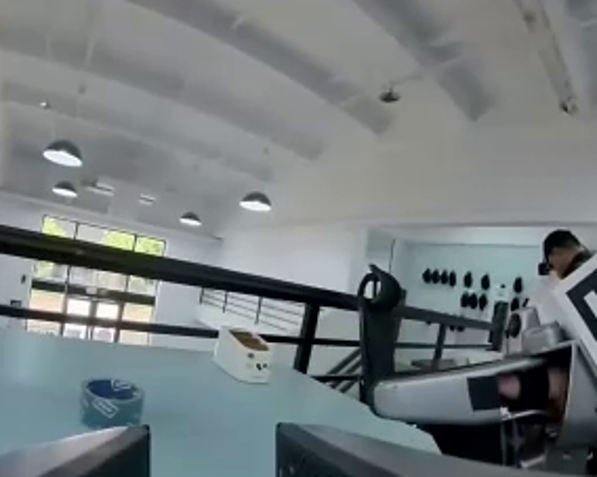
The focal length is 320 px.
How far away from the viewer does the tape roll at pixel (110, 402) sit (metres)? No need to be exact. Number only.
0.3
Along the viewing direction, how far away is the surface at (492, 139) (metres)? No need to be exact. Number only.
4.1
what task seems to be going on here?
It isn't clear, but the gripper may be about to pick up something from the light blue tabletop.
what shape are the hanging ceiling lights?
round domes
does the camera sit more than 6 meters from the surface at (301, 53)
no
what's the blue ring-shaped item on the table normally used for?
sticking or masking things
